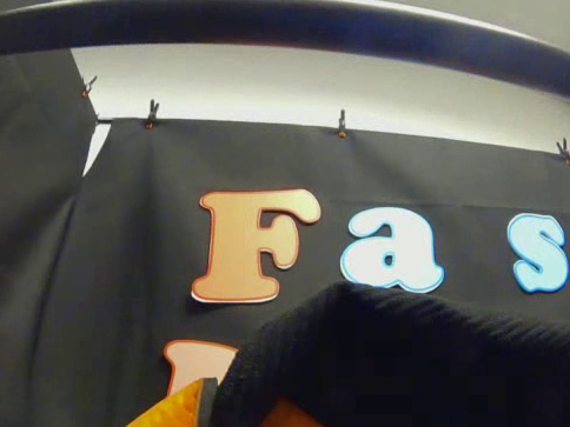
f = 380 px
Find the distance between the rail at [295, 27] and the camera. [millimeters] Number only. 80
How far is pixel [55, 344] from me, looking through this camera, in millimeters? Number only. 596
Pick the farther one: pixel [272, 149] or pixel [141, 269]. pixel [272, 149]
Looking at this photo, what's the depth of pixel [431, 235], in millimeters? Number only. 789
